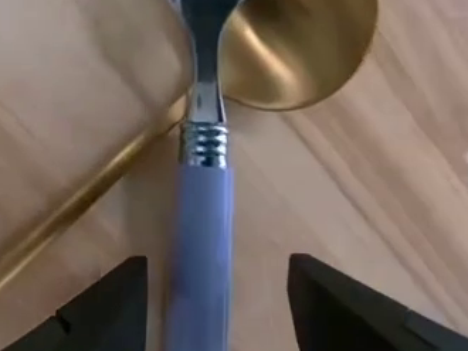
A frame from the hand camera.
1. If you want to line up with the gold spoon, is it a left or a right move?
right
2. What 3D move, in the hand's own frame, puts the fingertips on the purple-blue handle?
left by 0.2in; down by 0.8in; back by 0.1in
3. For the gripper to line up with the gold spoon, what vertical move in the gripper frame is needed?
up by 2.2in
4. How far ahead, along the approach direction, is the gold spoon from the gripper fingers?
0.8in
